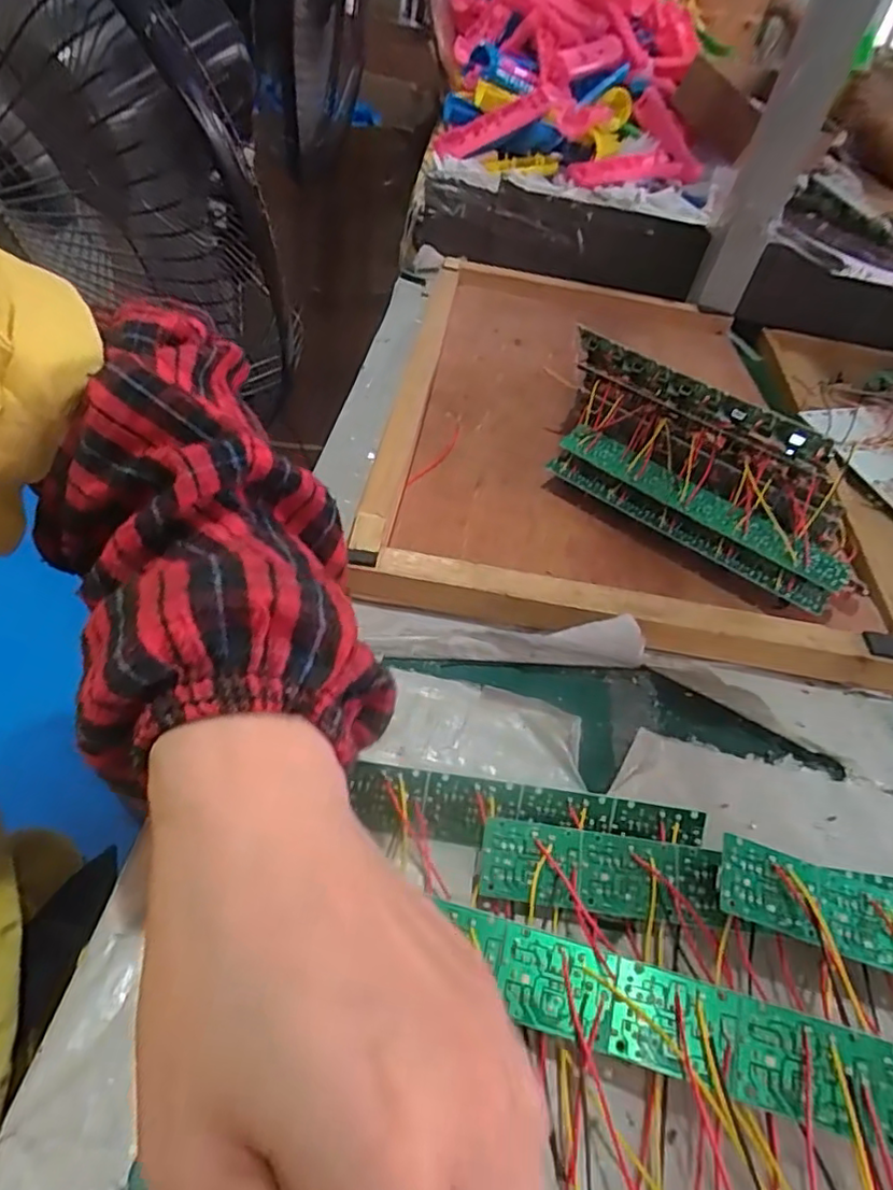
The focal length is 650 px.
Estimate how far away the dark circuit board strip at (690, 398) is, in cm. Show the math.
Endpoints: (579, 349), (830, 457)
True size ≈ 16.9 cm
Size in pixels = √((830 - 579)² + (457 - 349)²) = 273 px
Depth = focal length · true size / size in pixels = 650 · 16.9 / 273 = 40.2 cm
